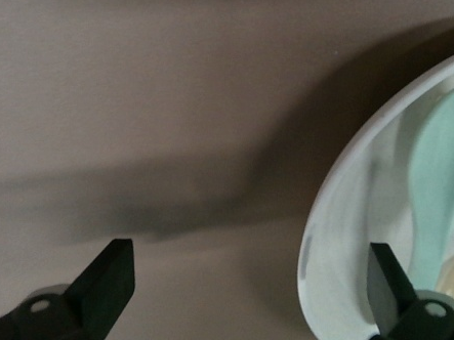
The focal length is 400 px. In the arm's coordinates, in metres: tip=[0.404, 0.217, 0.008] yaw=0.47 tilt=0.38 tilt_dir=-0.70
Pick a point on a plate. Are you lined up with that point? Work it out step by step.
Plate: pixel (361, 207)
Spot straight below the gripper: (249, 244)
Offset right in the picture ~ 0.050 m
Offset up in the picture ~ 0.014 m
Picture right, in the arm's axes = (cos(yaw), sin(yaw)) = (cos(0.47), sin(0.47)) = (0.892, 0.453)
Picture up, in the arm's axes = (-sin(yaw), cos(yaw)) = (-0.453, 0.892)
Move = offset right * picture right + offset up * picture up = 0.050 * (0.892, 0.453) + 0.014 * (-0.453, 0.892) = (0.038, 0.035) m
Target = tip + move = (0.404, 0.217) + (0.038, 0.035) = (0.442, 0.252) m
Distance to move = sqrt(0.038**2 + 0.035**2) = 0.052 m
Lined up (within 0.02 m)? 0.052 >= 0.02, so no
